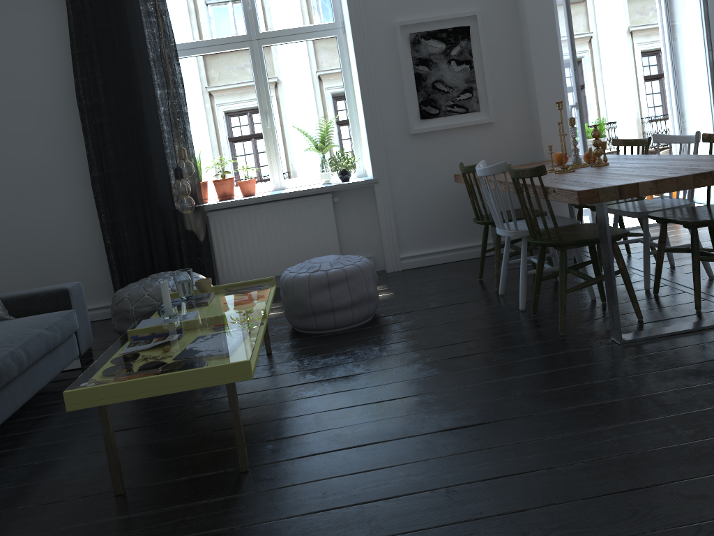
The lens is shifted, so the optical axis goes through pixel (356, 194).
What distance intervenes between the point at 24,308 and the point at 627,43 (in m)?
13.2

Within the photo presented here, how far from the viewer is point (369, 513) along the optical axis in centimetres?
175

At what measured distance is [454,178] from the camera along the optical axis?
4743mm

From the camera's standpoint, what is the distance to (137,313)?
3.85 metres

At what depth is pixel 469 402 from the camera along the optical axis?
2364 mm

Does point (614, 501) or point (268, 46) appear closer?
point (614, 501)

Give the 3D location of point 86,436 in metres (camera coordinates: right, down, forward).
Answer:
(-1.14, 1.02, 2.59)

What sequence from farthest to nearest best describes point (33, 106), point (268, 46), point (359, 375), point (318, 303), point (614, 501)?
point (268, 46)
point (33, 106)
point (318, 303)
point (359, 375)
point (614, 501)

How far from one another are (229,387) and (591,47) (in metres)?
13.3

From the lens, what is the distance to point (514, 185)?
3138 millimetres

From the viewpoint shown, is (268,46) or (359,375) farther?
(268,46)

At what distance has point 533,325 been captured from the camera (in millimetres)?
3146

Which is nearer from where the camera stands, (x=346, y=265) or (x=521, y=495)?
(x=521, y=495)

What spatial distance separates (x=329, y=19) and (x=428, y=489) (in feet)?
13.9

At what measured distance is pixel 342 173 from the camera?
5026 millimetres

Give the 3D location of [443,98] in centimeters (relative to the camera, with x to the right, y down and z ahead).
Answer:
(69, -77, 492)

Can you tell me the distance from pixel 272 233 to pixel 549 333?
253cm

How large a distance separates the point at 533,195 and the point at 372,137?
2.00 meters

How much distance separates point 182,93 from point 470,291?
102 inches

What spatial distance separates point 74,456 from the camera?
95.3 inches

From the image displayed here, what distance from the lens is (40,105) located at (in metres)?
4.69

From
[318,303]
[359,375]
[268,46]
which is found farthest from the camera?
[268,46]

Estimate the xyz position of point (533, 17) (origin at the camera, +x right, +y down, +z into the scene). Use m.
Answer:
(1.36, -1.37, 4.74)
